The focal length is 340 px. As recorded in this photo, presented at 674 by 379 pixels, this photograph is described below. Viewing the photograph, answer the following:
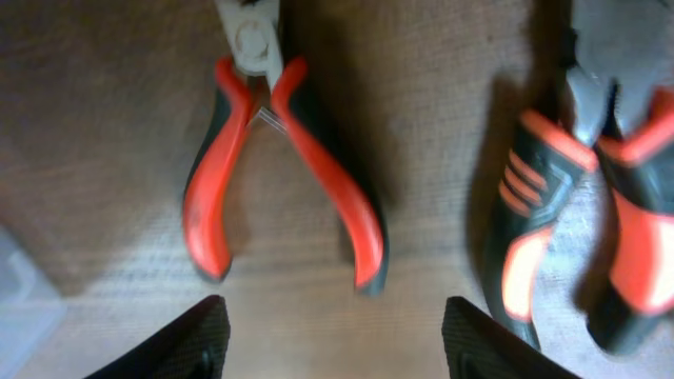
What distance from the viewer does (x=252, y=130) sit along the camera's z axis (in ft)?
0.351

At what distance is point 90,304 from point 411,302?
0.511 ft

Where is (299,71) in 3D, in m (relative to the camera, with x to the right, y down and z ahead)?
(-0.009, -0.031, 0.089)

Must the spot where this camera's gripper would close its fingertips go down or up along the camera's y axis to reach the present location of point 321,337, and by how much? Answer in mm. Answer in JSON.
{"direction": "down", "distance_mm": 34}

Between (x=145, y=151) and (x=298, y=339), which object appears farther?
(x=298, y=339)

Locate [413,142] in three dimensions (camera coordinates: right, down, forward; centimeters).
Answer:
(2.4, -1.4, 10.2)

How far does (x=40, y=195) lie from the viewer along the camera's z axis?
133 mm

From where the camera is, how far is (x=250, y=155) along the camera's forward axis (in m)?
0.112

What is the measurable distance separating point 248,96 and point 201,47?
2.1cm

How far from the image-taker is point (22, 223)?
0.144 metres

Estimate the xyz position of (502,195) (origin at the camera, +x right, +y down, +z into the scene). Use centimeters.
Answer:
(4.8, 0.2, 9.7)

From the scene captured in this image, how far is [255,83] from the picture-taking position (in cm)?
9.3

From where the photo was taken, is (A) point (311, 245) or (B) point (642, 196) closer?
(B) point (642, 196)

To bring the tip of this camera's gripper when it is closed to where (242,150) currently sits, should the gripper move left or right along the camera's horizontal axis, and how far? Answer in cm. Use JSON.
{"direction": "left", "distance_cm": 2.9}

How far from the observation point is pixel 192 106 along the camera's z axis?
0.106 m

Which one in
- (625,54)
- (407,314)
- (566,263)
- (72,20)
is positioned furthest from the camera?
(407,314)

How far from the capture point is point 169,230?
13.4 cm

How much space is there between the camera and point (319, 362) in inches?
6.60

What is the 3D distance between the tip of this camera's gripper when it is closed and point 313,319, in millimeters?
61

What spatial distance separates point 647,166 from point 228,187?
0.388 feet

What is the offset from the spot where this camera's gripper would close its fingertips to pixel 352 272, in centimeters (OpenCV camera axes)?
(0.7, -0.2, 3.8)

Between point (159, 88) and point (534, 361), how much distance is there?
11.6 centimetres

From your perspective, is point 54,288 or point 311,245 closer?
point 311,245

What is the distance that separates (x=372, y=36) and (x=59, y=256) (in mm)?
163

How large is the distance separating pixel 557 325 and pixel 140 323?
0.190 metres

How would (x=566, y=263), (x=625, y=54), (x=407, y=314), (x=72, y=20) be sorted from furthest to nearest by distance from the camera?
(x=407, y=314)
(x=566, y=263)
(x=72, y=20)
(x=625, y=54)

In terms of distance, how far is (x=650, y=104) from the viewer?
7.6 cm
